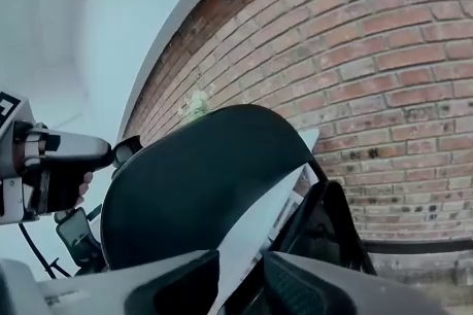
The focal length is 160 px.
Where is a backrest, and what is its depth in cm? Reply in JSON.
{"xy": [180, 194], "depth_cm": 21.1}
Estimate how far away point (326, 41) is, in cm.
36.4
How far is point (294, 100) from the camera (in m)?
0.53
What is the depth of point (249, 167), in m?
0.28
